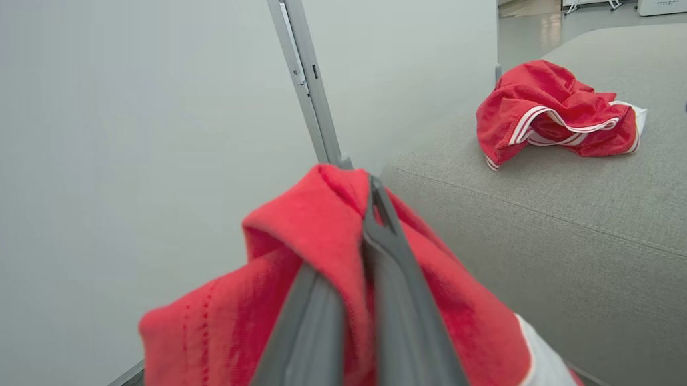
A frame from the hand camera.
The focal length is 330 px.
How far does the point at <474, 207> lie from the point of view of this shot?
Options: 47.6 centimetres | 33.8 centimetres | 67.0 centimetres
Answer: 47.6 centimetres
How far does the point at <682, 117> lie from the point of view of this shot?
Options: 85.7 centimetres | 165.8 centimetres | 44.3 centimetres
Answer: 44.3 centimetres
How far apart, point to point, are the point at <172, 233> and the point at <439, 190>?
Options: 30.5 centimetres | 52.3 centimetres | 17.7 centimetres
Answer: 52.3 centimetres
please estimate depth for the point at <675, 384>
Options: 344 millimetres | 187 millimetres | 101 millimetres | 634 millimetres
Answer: 344 millimetres
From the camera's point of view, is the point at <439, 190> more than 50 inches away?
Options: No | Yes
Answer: No
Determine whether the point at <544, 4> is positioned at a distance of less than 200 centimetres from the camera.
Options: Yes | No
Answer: No
